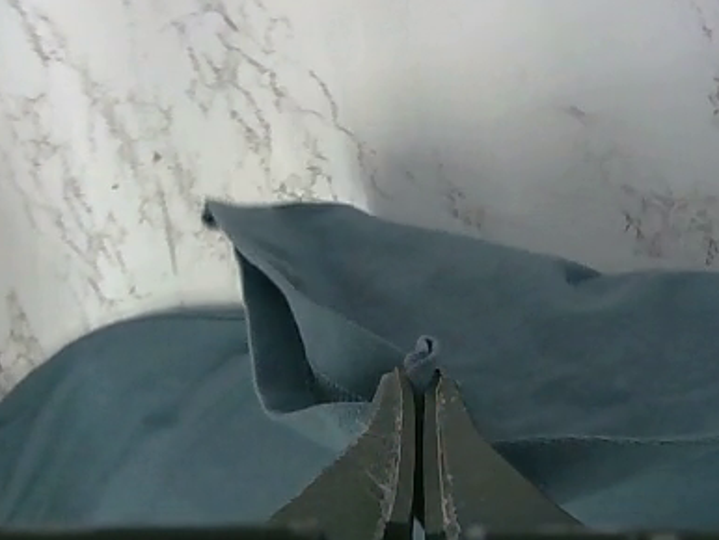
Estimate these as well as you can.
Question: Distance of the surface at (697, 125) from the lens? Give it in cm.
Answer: Somewhere near 23.1 centimetres.

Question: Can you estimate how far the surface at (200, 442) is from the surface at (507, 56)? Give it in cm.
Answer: Approximately 22.7 centimetres.

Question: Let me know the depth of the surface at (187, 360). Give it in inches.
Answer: Maybe 14.6 inches.

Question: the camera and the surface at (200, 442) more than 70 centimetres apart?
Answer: no

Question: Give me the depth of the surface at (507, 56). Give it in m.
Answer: It's 0.269 metres away.

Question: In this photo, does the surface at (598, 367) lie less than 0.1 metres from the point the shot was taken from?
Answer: no

